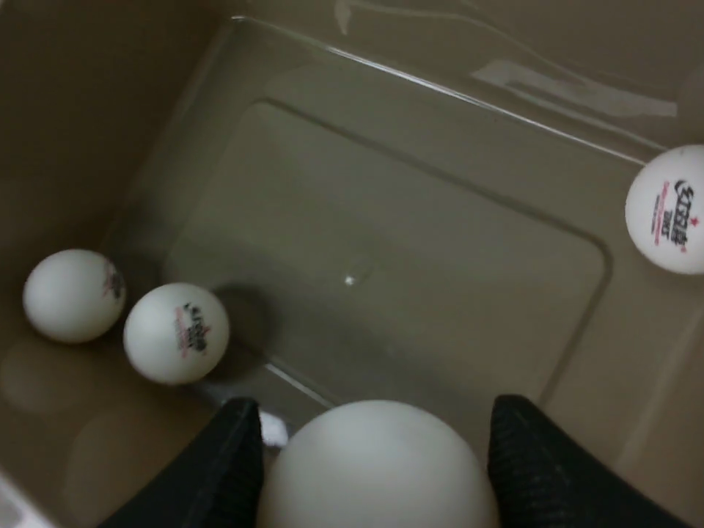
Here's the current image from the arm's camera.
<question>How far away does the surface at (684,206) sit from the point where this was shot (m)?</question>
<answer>Seen from the camera, the surface at (684,206) lies at a depth of 0.226 metres.</answer>
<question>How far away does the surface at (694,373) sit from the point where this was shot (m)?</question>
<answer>Seen from the camera, the surface at (694,373) lies at a depth of 0.239 metres.</answer>
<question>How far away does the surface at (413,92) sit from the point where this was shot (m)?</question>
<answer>Seen from the camera, the surface at (413,92) lies at a depth of 0.305 metres.</answer>
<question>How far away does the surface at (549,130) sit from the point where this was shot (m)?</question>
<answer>Seen from the camera, the surface at (549,130) lies at a depth of 0.283 metres.</answer>
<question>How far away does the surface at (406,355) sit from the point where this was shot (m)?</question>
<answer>Seen from the camera, the surface at (406,355) lies at a depth of 0.289 metres.</answer>
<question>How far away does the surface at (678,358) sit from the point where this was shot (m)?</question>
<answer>Seen from the camera, the surface at (678,358) lies at a depth of 0.252 metres.</answer>
